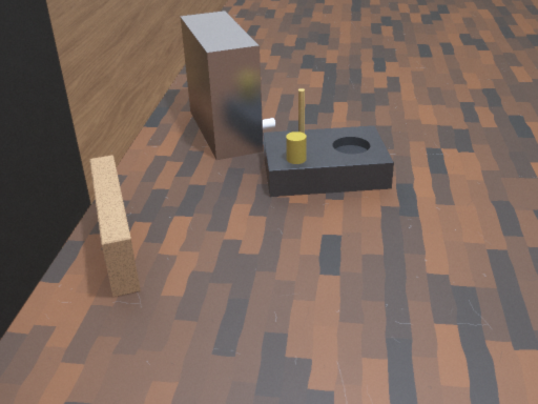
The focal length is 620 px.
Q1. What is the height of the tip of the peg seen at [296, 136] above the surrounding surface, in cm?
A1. 2

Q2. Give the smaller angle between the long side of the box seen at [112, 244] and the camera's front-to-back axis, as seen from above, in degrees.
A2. 16

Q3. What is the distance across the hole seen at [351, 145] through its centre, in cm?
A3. 3

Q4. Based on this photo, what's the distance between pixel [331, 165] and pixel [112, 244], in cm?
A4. 19

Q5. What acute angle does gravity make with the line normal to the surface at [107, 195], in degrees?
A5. 0

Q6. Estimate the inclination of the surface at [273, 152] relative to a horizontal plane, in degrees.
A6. 0

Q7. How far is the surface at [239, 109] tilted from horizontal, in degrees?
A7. 90

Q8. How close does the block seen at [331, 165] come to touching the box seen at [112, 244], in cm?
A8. 11

